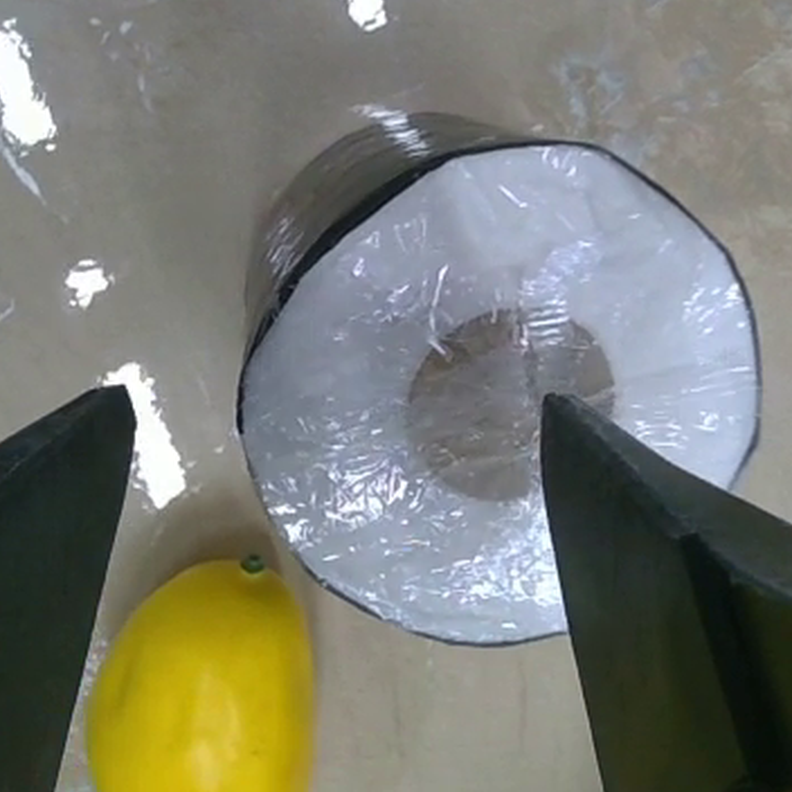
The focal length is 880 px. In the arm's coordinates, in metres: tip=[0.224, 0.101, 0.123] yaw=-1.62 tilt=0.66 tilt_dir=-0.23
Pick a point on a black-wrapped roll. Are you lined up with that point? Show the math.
Black-wrapped roll: at (502, 399)
Where the gripper would land if lowered straight down: (326, 394)
Error right in the picture ≈ 0.032 m
Error up in the picture ≈ -0.002 m
Picture right, in the arm's axes = (cos(yaw), sin(yaw)) = (cos(-1.62), sin(-1.62)) = (-0.049, -0.999)
Picture up, in the arm's axes = (-sin(yaw), cos(yaw)) = (0.999, -0.049)
Move = error right × picture right + error up × picture up = 0.032 × (-0.049, -0.999) + (-0.002) × (0.999, -0.049) = (-0.004, -0.032) m
New position = tip + move = (0.224, 0.101) + (-0.004, -0.032) = (0.220, 0.069) m
Distance to move = √((-0.004)² + (-0.032)²) = 0.032 m
Lined up (within 0.02 m)? 0.032 ≥ 0.02, so no
